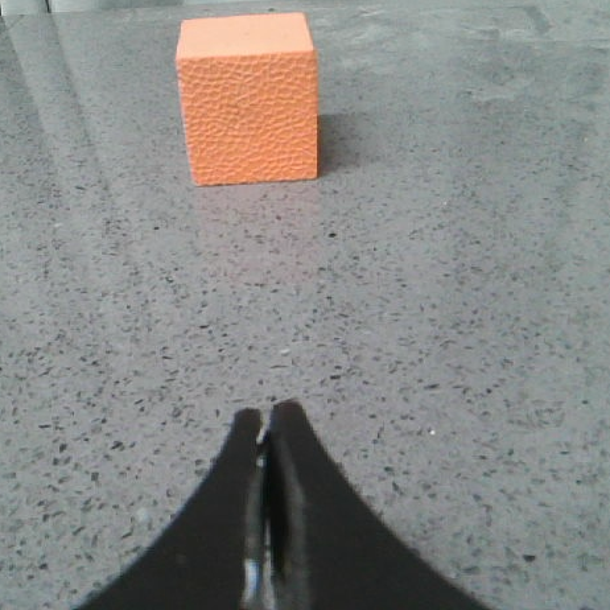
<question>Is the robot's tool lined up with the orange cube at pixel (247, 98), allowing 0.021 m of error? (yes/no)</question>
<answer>No.</answer>
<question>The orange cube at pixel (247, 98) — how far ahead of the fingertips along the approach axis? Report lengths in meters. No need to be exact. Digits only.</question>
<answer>0.19</answer>
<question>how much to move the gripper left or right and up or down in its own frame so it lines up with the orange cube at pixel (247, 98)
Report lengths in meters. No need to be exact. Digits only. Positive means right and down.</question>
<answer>(-0.01, -0.04)</answer>
